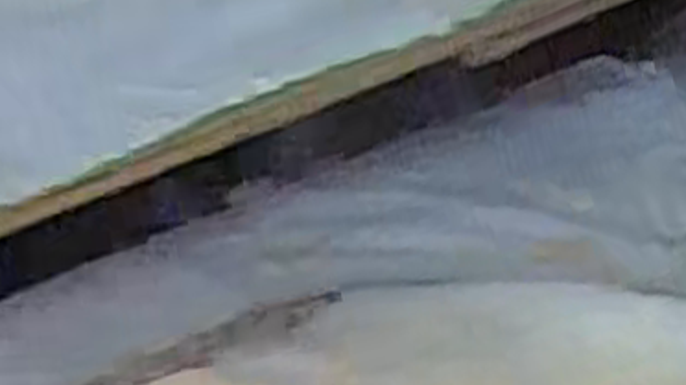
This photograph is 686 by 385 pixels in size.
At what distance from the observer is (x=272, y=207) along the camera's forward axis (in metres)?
0.91

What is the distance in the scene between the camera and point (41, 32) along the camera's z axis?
0.79 m

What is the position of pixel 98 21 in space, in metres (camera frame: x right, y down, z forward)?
(-0.136, -0.096, 0.769)

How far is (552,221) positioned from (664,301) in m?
0.12

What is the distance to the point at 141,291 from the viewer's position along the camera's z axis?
2.881ft

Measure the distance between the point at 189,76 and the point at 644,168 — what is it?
32.4 cm

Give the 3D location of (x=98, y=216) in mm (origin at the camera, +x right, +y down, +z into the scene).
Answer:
(-154, 16, 863)

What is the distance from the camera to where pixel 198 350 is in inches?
30.60

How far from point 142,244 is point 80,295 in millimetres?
53

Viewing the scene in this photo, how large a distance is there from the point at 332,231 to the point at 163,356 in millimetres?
159

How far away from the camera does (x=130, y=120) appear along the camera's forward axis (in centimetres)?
72.1

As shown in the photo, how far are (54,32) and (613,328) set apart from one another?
0.36 meters

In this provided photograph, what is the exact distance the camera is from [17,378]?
80.9 centimetres

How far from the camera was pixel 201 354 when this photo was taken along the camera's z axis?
0.77 m

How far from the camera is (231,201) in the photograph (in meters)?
0.91

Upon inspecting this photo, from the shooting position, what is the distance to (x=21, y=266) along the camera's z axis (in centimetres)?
88.6

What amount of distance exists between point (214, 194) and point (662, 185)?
30.3cm

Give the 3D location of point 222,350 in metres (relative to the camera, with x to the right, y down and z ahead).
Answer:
(-0.069, 0.092, 0.770)
